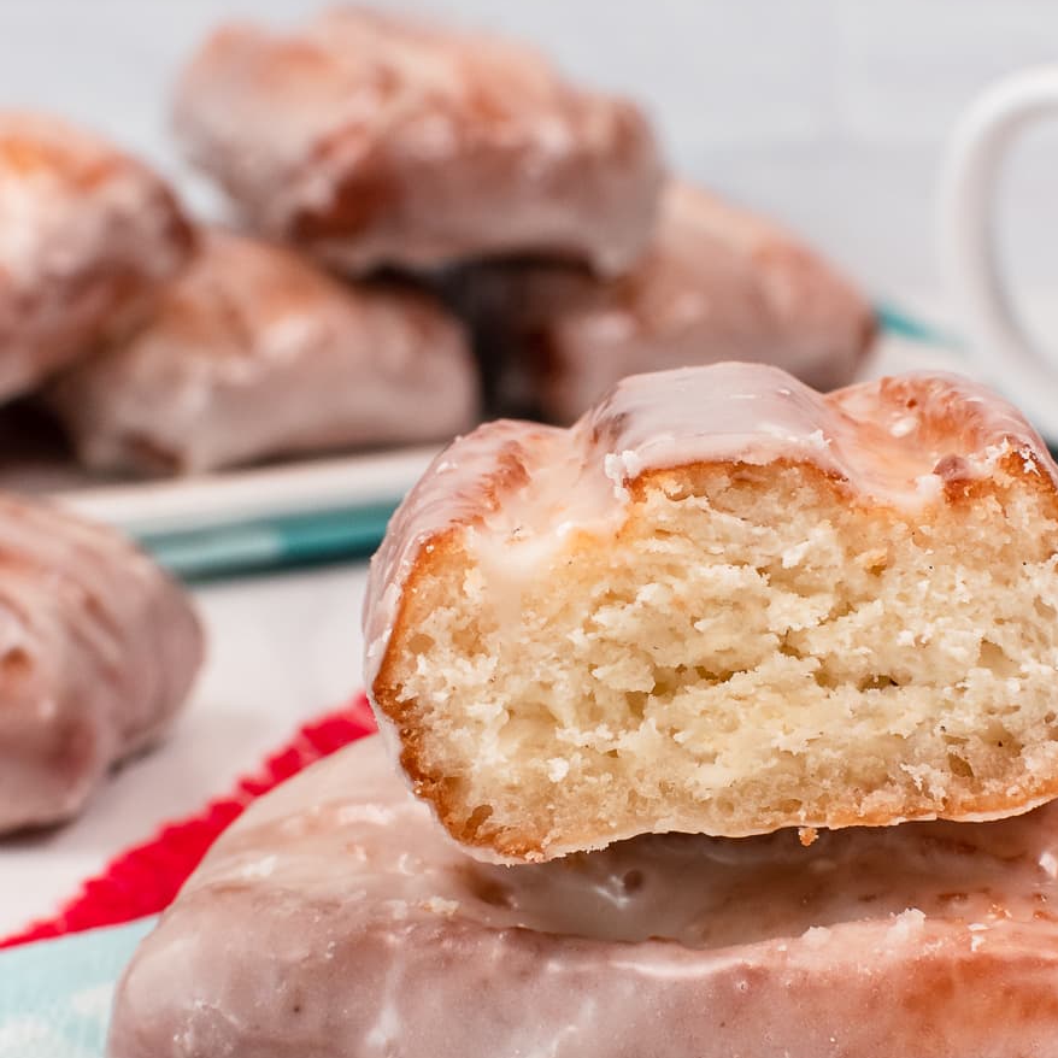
Query: The glazed donut at (742,1009) or the mug handle, farther from camera? Reply in plain English.
Result: Of the glazed donut at (742,1009) and the mug handle, the camera is farther from the mug handle.
Query: how far the glazed donut at (742,1009) from the mug handle at (982,265)
(Unit: meters) Reply in plain English.
Result: Measured point to point, the glazed donut at (742,1009) and the mug handle at (982,265) are 0.222 m apart.
